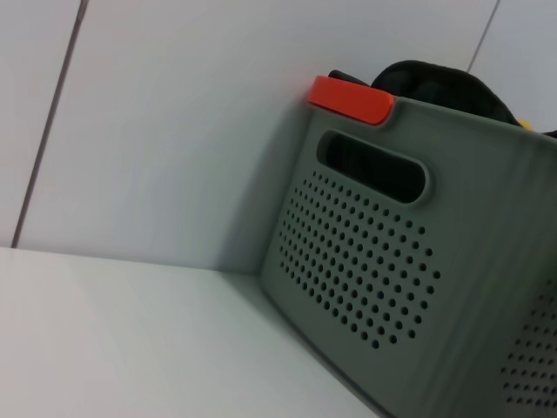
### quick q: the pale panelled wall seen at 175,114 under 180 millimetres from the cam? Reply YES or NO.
NO

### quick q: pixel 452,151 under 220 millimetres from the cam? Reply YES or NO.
NO

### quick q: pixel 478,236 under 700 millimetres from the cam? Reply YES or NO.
YES

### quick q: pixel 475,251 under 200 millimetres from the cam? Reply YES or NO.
NO

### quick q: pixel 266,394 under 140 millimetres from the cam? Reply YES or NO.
NO

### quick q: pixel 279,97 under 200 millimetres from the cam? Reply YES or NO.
NO

